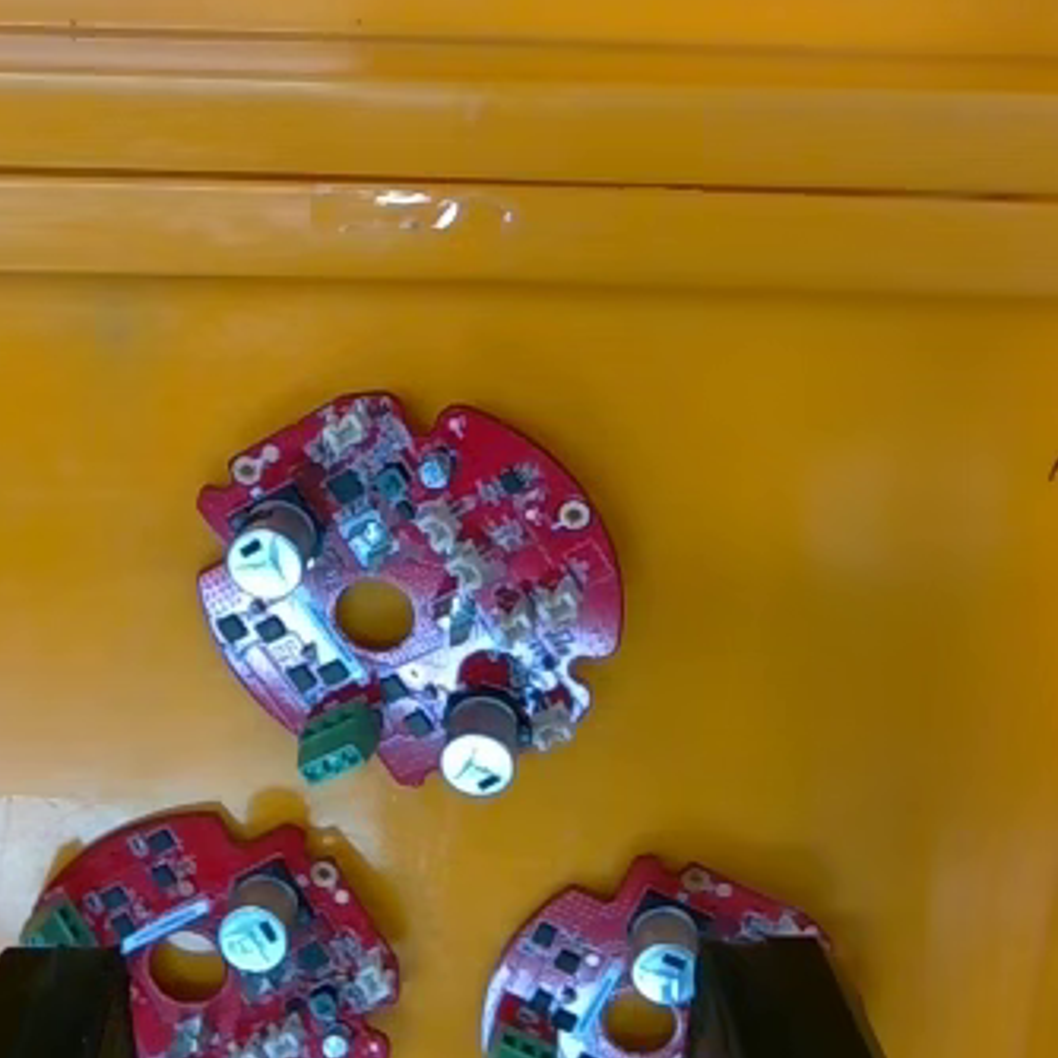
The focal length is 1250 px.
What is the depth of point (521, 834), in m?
0.29
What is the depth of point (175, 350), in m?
0.26
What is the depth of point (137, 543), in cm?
27.4
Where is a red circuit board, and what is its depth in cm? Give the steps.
Position in the image: (511, 568)
Opposite edges: (216, 635), (604, 530)
Apparent size = √((604 - 216)² + (635 - 530)²) = 402 px
Real size ≈ 8.9 cm
Distance from the camera = focal length × real size / apparent size = 1250 × 8.9 / 402 = 27.7 cm
